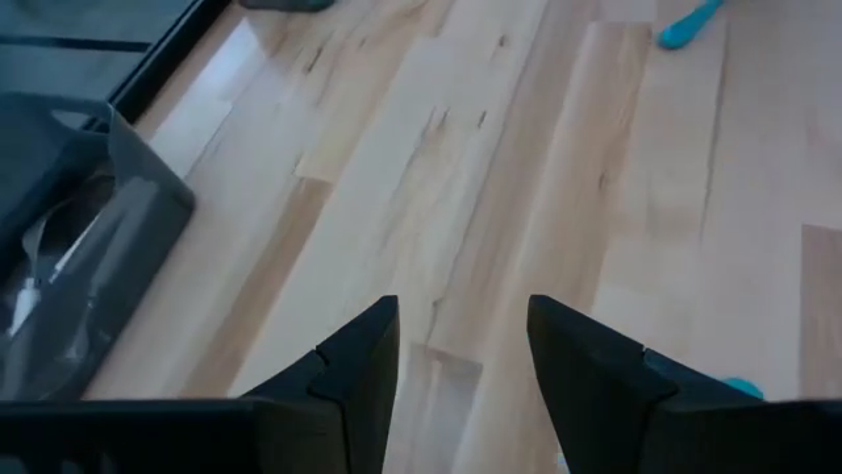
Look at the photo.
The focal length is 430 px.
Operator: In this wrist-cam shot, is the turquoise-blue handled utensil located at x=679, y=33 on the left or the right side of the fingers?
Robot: Right.
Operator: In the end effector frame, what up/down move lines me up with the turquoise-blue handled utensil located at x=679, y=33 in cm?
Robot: 8.9 centimetres up.
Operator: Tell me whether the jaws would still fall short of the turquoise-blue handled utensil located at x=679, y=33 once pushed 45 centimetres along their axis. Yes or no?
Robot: No.
